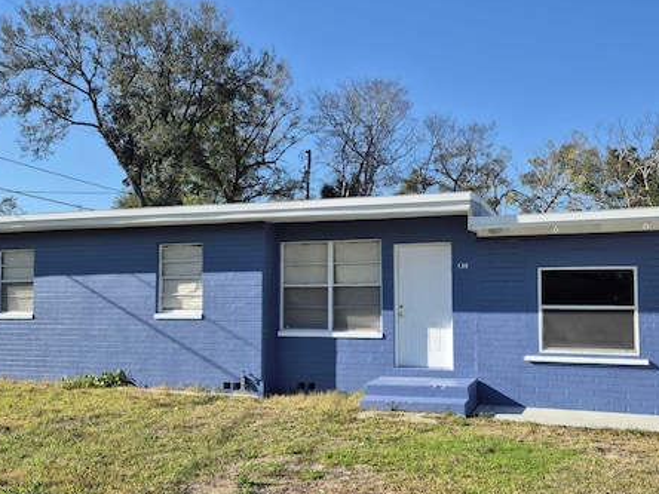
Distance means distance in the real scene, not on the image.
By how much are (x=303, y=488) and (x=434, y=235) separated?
5.17 meters

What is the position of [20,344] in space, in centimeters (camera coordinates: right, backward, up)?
(-560, -1124, -178)

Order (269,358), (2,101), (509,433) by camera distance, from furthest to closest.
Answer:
1. (2,101)
2. (269,358)
3. (509,433)

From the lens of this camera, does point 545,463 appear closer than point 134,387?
Yes

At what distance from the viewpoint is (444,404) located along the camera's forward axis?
7939 mm

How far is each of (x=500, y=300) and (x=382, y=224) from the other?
2.13 metres

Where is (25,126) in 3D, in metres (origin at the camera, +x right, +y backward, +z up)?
(-13.35, -27.66, 5.28)

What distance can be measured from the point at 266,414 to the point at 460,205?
12.6 feet

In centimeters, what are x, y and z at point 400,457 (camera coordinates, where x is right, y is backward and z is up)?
(66, -579, -198)

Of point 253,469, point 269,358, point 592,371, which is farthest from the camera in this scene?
point 269,358

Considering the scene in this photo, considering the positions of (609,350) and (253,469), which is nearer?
(253,469)

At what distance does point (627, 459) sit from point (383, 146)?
88.3ft

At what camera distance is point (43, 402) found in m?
8.74

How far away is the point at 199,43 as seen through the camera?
1049 inches

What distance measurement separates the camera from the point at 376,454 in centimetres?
592

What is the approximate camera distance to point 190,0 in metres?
26.6

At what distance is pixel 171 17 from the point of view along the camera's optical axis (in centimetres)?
2646

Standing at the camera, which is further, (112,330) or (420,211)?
(112,330)

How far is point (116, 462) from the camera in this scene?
566cm

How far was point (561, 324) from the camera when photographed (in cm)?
849

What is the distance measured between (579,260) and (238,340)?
5.19 meters

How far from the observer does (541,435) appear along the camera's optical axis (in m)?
6.81

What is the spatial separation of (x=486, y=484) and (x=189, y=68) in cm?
2477
